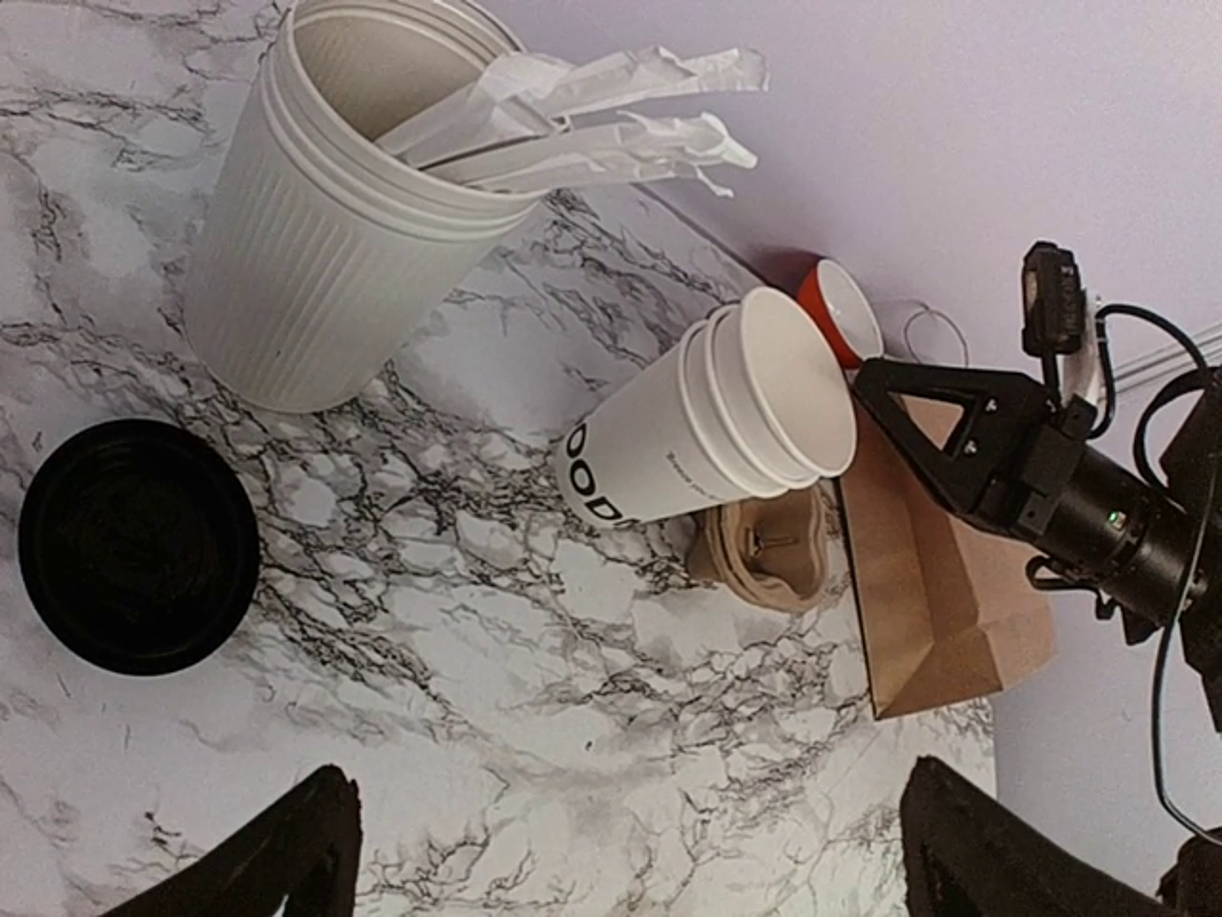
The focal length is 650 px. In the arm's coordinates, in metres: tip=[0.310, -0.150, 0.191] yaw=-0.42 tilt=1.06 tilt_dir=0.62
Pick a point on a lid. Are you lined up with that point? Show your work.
Lid: at (138, 535)
Where the gripper would land if lowered vertically: (316, 753)
Gap right in the picture ≈ -0.083 m
Gap up in the picture ≈ 0.068 m
Picture right, in the arm's axes = (cos(yaw), sin(yaw)) = (cos(-0.42), sin(-0.42)) = (0.913, -0.408)
Picture up, in the arm's axes = (-sin(yaw), cos(yaw)) = (0.408, 0.913)
Move = gap right · picture right + gap up · picture up = -0.083 · (0.913, -0.408) + 0.068 · (0.408, 0.913) = (-0.048, 0.096) m
Goal = tip + move = (0.310, -0.150) + (-0.048, 0.096) = (0.262, -0.054) m
Distance to move = √((-0.048)² + 0.096²) = 0.107 m
Lined up (within 0.02 m)? 0.107 ≥ 0.02, so no
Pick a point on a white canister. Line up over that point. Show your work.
White canister: at (333, 247)
Where the gripper would land if lowered vertically: (316, 753)
Gap right in the picture ≈ -0.049 m (as if seen from straight overhead; perspective puts the point's pixel right of the landing spot)
Gap up in the picture ≈ 0.140 m
Picture right, in the arm's axes = (cos(yaw), sin(yaw)) = (cos(-0.42), sin(-0.42)) = (0.913, -0.408)
Picture up, in the arm's axes = (-sin(yaw), cos(yaw)) = (0.408, 0.913)
Move = gap right · picture right + gap up · picture up = -0.049 · (0.913, -0.408) + 0.140 · (0.408, 0.913) = (0.012, 0.148) m
Goal = tip + move = (0.310, -0.150) + (0.012, 0.148) = (0.322, -0.002) m
Distance to move = √(0.012² + 0.148²) = 0.148 m
Lined up before the move (within 0.02 m)? 0.148 ≥ 0.02, so no
